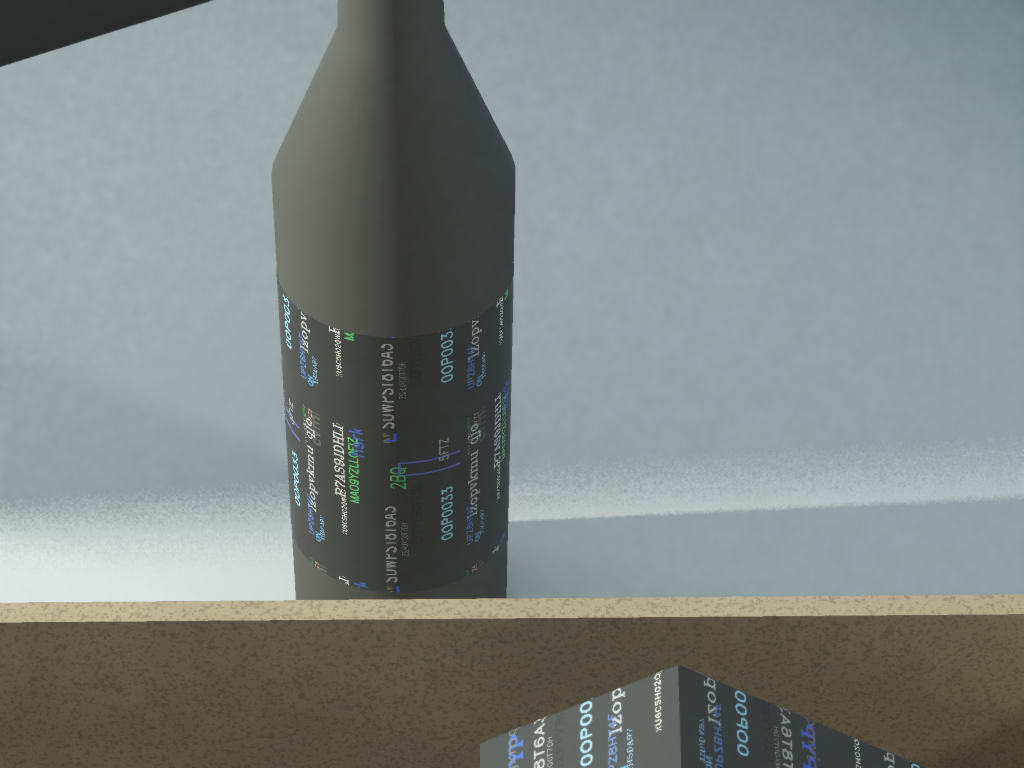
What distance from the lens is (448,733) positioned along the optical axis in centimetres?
63.6

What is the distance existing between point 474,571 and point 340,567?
0.151ft

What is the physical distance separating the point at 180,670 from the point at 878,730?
0.19 m

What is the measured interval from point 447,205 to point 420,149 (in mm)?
19

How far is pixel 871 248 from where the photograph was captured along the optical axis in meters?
1.02

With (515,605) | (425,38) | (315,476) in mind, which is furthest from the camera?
(315,476)

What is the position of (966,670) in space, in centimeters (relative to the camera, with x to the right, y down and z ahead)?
(12.0, 7.6, 62.6)

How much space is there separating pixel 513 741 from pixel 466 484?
25.9 cm

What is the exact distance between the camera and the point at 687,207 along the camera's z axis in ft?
3.43

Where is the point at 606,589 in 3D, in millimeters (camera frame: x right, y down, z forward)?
(34, 75, 860)

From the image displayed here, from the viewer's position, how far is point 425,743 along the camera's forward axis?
63.8 cm

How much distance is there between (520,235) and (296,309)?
0.978 feet

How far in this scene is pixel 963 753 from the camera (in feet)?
2.12

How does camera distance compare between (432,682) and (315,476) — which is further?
(315,476)

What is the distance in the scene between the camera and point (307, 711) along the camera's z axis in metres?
0.63

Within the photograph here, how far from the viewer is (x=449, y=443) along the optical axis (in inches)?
30.05

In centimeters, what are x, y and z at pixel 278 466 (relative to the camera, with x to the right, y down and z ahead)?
(-9.0, 3.2, 90.9)

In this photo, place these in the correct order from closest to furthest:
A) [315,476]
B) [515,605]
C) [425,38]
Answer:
[515,605] < [425,38] < [315,476]

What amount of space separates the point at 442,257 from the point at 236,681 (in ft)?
0.52

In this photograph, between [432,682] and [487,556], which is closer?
[432,682]

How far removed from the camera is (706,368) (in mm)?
959

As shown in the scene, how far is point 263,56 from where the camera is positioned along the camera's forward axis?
3.733 feet

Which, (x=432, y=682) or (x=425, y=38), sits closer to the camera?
(x=432, y=682)
